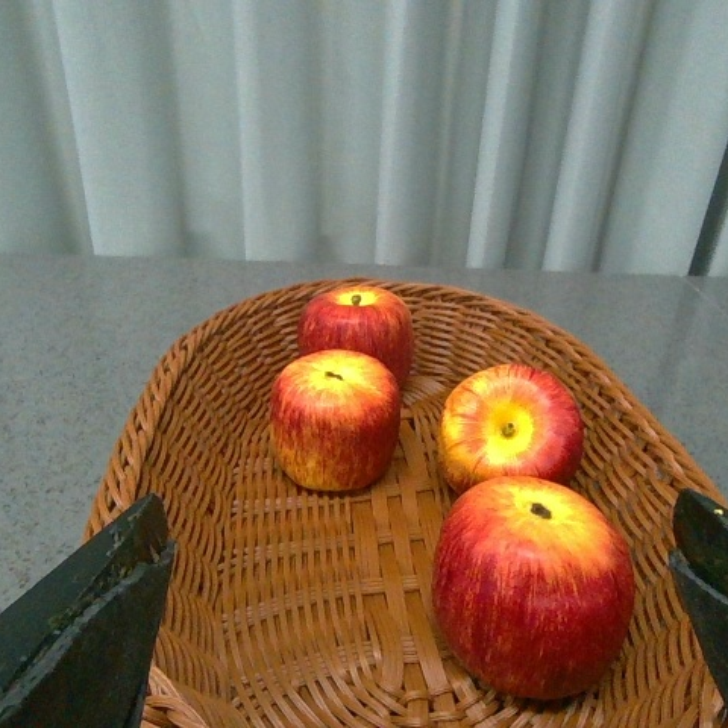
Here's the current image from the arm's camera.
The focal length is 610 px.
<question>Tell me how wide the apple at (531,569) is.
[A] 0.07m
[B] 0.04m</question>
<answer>A</answer>
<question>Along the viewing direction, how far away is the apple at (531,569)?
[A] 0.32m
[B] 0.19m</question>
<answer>B</answer>
